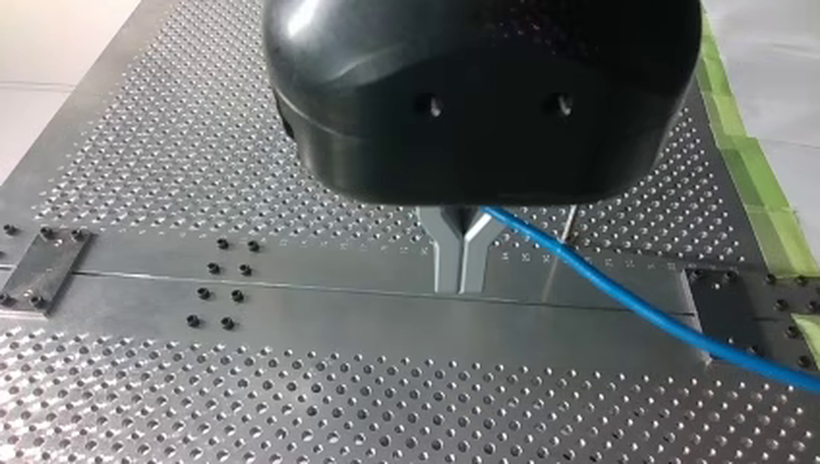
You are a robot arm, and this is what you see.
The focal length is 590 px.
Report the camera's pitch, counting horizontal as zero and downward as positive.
48°

